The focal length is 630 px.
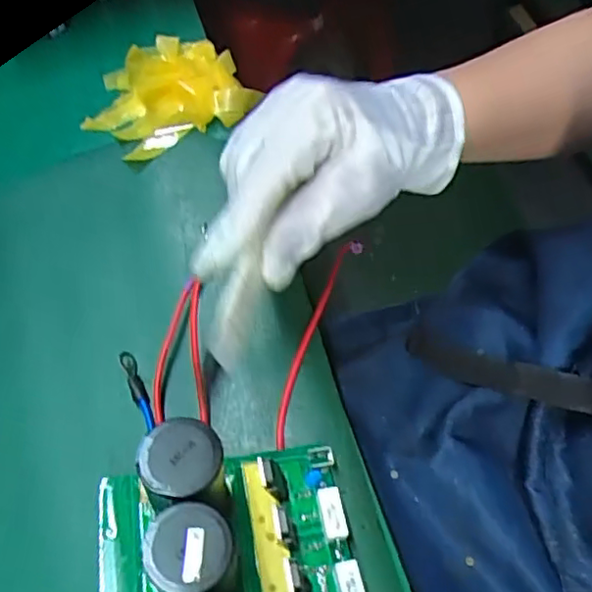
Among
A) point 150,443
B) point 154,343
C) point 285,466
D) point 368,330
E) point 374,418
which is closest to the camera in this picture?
point 150,443

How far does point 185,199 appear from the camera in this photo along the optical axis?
382 millimetres

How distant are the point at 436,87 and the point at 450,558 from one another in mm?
259

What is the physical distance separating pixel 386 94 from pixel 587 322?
207 mm

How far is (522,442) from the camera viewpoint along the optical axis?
0.40 m

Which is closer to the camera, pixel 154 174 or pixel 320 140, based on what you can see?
pixel 320 140

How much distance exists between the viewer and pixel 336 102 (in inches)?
11.03

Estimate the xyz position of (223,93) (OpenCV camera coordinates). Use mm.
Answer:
(-46, -130, 402)

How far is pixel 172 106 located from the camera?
1.332 feet

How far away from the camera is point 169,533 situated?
23.4 cm

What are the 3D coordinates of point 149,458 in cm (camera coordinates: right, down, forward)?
(-5.9, 6.5, 25.0)

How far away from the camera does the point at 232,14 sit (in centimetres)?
83.8

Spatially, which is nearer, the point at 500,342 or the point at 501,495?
the point at 501,495

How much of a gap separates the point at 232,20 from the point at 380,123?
2.131 ft

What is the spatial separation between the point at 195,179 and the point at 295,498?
0.655ft

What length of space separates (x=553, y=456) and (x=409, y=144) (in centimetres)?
22.6

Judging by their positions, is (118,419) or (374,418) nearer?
(118,419)

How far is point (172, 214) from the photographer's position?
1.248 ft

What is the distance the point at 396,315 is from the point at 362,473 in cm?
22.7

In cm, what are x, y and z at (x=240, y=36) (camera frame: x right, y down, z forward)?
(-7.9, -36.9, 89.2)

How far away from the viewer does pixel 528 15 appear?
4.053 feet

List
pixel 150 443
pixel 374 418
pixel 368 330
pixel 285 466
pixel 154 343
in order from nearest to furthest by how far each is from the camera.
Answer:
pixel 150 443, pixel 285 466, pixel 154 343, pixel 374 418, pixel 368 330

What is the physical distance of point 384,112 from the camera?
298 millimetres
